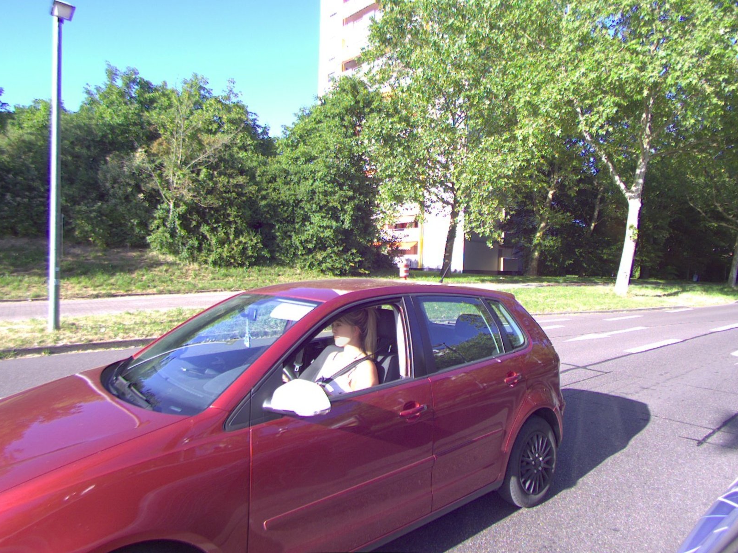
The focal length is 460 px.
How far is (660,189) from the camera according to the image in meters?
51.3

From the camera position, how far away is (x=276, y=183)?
22439 millimetres

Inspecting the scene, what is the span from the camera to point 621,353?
8.74 m

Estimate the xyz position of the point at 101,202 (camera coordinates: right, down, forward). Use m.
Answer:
(-11.36, -3.04, 19.29)

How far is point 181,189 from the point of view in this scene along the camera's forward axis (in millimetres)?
18200

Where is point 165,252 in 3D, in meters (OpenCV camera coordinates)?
(-8.53, -0.99, 19.10)

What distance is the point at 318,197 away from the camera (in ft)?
73.1

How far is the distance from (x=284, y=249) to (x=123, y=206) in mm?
6982

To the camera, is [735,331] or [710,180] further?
[710,180]

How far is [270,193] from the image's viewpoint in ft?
71.9

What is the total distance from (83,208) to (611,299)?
2208 centimetres

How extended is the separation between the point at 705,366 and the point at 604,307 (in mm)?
11301

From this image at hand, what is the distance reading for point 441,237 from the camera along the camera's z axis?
46.8 meters

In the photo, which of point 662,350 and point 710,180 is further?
point 710,180

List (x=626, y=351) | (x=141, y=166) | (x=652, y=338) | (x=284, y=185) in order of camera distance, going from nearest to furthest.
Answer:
(x=626, y=351)
(x=652, y=338)
(x=141, y=166)
(x=284, y=185)

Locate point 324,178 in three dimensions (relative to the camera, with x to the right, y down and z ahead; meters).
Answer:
(-2.26, -4.74, 22.90)

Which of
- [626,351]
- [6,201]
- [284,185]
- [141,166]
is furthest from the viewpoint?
[284,185]

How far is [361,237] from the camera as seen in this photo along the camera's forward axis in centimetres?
2366

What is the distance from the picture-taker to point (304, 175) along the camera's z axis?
23188 millimetres

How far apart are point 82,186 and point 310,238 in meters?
9.79

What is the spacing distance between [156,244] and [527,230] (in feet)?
110

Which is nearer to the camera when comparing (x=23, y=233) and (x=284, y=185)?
(x=23, y=233)

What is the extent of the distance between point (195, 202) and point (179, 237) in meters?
1.68
